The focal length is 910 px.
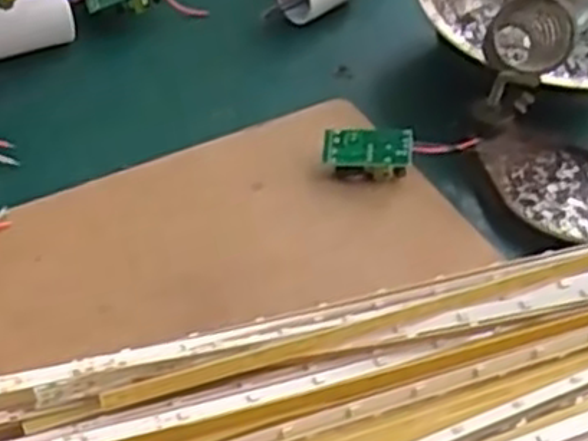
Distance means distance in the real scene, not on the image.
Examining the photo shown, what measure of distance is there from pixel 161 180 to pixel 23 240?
2.54 inches

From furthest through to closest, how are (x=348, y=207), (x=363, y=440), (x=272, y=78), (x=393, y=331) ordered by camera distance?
(x=272, y=78)
(x=348, y=207)
(x=393, y=331)
(x=363, y=440)

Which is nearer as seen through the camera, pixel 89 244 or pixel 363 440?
pixel 363 440

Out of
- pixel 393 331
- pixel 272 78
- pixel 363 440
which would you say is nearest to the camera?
pixel 363 440

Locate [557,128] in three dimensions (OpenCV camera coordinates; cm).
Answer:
(12.7, -4.4, 44.8)

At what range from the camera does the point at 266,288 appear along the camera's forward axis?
36.2 cm

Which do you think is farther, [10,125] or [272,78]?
[272,78]

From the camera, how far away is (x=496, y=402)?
31.9cm

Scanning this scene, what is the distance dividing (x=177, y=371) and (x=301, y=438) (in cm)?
4.8

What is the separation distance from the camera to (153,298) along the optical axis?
35.1 centimetres

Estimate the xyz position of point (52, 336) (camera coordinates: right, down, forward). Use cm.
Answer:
(-9.0, 4.3, 33.5)

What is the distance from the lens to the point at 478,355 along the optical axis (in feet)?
1.11

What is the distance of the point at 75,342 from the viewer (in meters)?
0.33

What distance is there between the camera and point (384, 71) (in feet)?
1.53

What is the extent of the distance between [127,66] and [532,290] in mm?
224

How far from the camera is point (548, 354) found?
342 millimetres

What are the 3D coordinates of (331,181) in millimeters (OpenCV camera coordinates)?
(17, -17, 408)

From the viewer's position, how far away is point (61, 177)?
0.40m

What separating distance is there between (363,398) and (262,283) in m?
0.07

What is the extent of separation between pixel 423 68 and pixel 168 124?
0.439 ft

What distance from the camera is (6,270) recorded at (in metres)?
0.35

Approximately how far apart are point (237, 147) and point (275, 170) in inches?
0.84

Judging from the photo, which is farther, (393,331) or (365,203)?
(365,203)
